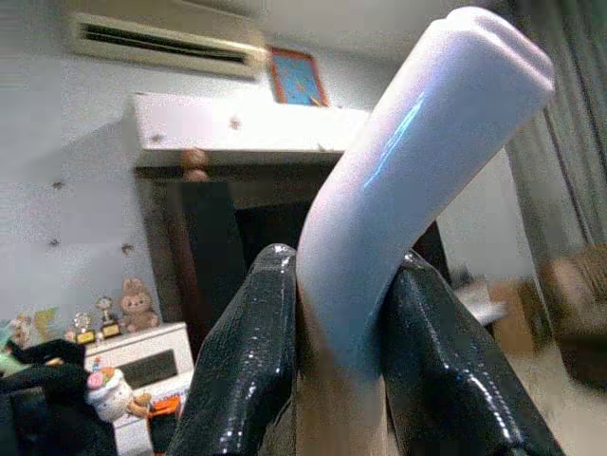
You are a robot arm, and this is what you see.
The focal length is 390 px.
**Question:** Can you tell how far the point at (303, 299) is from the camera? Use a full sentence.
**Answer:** From the look of it, the point at (303, 299) is 7.5 cm from the camera.

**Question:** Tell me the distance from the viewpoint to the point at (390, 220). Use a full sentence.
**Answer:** Along the camera's viewing axis, the point at (390, 220) is 7.0 cm out.

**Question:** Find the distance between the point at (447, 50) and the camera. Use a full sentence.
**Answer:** Along the camera's viewing axis, the point at (447, 50) is 6.6 cm out.

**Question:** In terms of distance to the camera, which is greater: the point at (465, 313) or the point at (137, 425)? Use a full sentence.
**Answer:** Depth comparison of the point at (465, 313) and the point at (137, 425): the farther is the point at (137, 425).

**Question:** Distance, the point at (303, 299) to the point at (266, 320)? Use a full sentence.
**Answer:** The point at (303, 299) and the point at (266, 320) sit about 1.3 cm from each other.

